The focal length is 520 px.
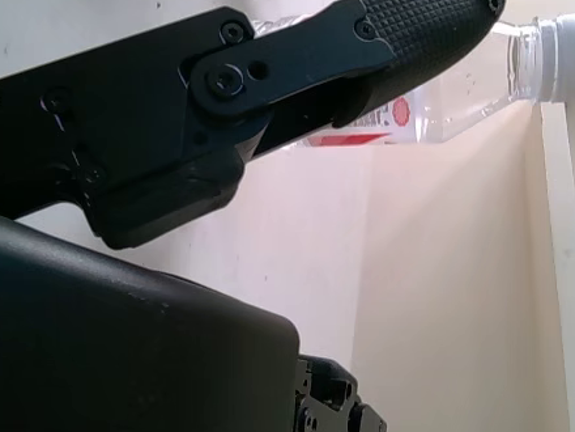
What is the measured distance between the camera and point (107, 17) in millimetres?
193

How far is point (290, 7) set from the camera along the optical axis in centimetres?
41.0

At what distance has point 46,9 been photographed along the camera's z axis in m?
0.165

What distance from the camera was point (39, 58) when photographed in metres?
0.164
